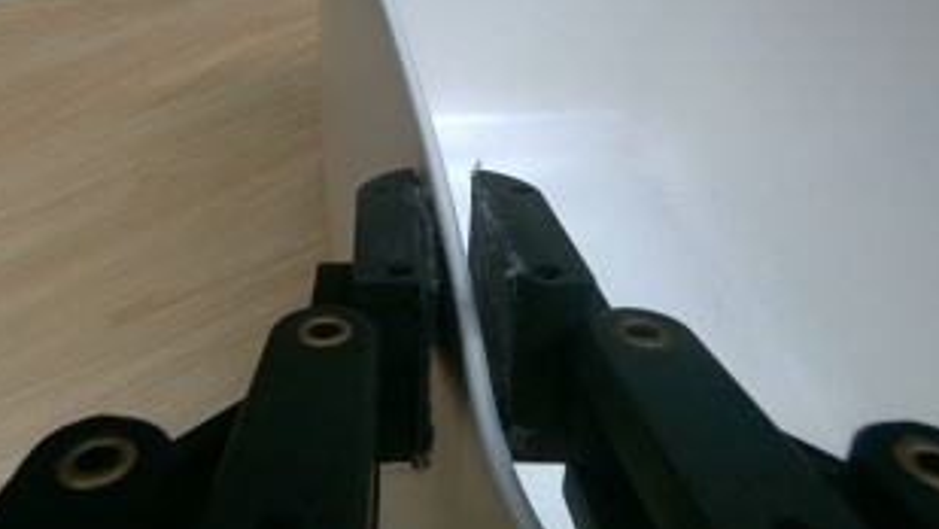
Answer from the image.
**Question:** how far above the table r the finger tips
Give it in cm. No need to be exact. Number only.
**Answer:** 12

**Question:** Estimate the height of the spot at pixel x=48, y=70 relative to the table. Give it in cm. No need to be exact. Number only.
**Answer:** 0

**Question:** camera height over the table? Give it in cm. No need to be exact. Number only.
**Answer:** 21

